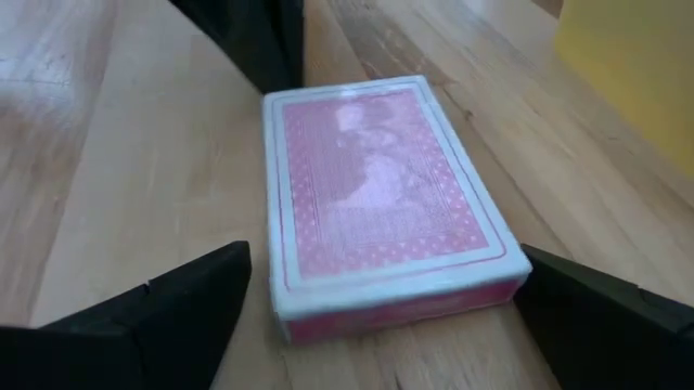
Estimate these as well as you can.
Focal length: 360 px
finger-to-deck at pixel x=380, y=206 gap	18 mm
